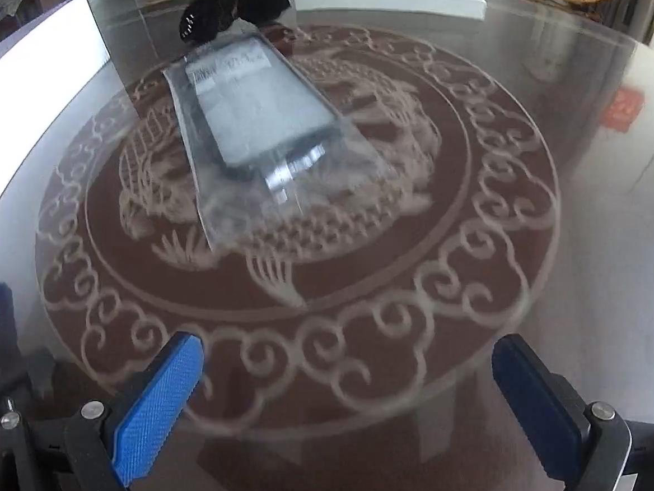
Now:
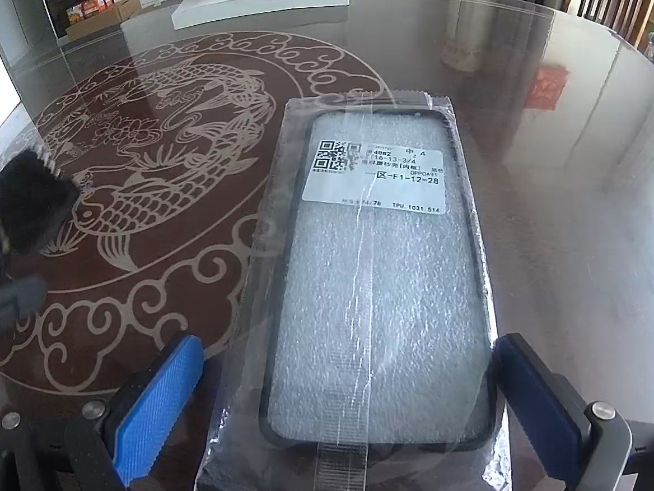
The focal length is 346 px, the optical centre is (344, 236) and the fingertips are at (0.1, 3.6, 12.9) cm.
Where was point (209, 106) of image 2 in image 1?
[364, 118]
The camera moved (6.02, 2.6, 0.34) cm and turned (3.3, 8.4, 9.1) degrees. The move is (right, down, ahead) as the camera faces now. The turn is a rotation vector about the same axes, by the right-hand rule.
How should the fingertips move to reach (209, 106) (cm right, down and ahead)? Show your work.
Same point in image 1: (364, 118)
Lens distortion: too large to triangulate
Estimated depth ≈ 20.2 cm
Right of the camera ≈ -8.8 cm
Down from the camera ≈ -8.5 cm
Offset = (right, down, depth) − fingertips = (-8.8, -8.5, 20.2) − (0.1, 3.6, 12.9) = (-8.9, -12.1, 7.3) cm
Is that point where the fingertips would close? no
